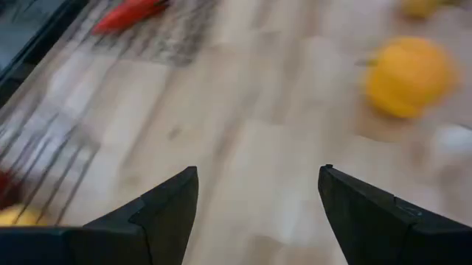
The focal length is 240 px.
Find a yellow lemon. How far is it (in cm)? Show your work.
Pixel: (411, 72)
Endpoints: (383, 48), (431, 104)
Span in the image = √((431 − 383)² + (104 − 48)²) = 74 px
Physical span ≈ 7.6 cm
Distance from the camera = focal length × physical span / span in the image = 240 × 7.6 / 74 = 24.6 cm
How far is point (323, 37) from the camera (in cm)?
35.0
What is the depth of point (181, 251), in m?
0.085
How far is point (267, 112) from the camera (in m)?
0.308
